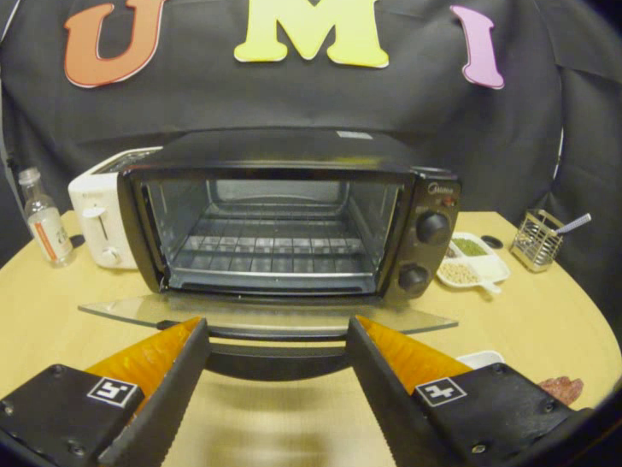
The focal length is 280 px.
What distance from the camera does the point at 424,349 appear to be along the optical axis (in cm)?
10.8

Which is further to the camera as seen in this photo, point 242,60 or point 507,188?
point 507,188

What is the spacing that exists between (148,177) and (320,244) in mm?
251

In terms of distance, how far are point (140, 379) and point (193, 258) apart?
0.267m

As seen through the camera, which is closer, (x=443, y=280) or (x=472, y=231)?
(x=443, y=280)

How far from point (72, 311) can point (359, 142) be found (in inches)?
18.87

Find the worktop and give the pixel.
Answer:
(8,324)

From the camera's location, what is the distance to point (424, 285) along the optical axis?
30.2cm

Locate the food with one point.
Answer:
(562, 390)

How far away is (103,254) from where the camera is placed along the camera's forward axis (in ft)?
1.072

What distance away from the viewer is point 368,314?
1.097 ft

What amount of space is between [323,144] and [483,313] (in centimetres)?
35.3

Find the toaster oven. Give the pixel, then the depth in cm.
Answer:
(290, 225), 43.5 cm

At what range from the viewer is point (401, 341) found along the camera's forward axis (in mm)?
119

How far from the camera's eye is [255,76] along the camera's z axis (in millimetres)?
501

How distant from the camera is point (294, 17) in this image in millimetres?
435

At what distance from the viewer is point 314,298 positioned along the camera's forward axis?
0.317 meters

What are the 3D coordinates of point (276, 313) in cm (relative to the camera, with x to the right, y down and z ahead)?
(-4.1, 11.4, 32.6)

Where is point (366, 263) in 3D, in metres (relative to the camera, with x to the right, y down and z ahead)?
(0.071, 0.043, 0.346)
